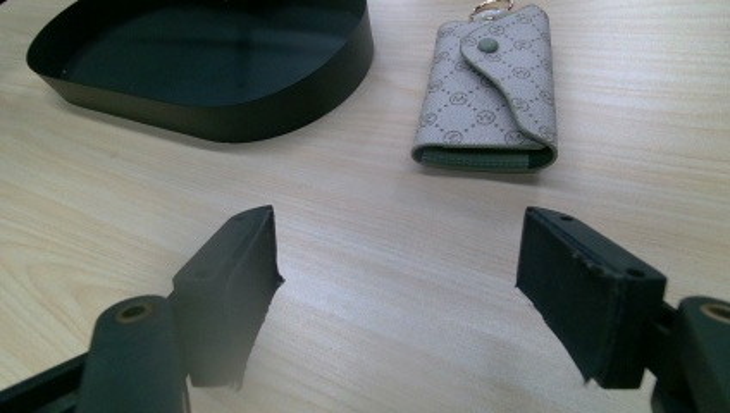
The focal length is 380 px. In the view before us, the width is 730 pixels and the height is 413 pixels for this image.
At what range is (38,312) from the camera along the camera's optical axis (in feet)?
0.61

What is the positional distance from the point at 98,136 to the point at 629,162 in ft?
1.06

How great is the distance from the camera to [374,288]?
0.527 feet

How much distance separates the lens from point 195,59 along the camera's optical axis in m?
0.29

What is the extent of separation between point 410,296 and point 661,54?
197 mm

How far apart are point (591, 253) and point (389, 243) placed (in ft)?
0.34

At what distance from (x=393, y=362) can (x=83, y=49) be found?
388mm

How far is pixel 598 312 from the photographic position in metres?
0.07

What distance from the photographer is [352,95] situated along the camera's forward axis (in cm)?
23.5

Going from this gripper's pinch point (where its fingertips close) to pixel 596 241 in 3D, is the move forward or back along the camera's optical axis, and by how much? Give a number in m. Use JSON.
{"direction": "back", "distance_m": 0.036}

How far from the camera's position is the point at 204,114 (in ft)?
0.70

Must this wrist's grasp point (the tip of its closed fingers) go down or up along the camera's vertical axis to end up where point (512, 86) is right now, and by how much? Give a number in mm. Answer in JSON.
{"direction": "up", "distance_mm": 62}

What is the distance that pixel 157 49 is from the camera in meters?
0.32

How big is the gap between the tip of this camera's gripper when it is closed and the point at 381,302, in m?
0.06

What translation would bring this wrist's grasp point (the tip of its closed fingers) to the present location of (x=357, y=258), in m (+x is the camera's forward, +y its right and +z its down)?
(0.057, -0.012, 0.017)

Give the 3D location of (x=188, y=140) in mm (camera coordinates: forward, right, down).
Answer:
(240, -113, -42)

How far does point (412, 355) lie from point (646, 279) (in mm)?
96

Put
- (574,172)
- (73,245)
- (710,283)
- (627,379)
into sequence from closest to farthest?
(627,379) → (710,283) → (574,172) → (73,245)

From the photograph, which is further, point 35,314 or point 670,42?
point 670,42

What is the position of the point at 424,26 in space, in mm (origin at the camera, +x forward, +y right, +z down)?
(263, 42, -127)

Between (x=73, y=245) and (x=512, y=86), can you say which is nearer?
(x=512, y=86)

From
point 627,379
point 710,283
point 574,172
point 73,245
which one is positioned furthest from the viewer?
point 73,245

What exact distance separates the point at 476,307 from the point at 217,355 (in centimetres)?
10.7

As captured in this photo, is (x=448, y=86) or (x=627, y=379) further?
(x=448, y=86)

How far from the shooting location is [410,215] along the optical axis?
0.18 m

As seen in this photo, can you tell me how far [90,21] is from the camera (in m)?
0.34

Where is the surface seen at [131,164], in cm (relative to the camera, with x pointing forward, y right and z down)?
(23.8, -14.9, -2.7)
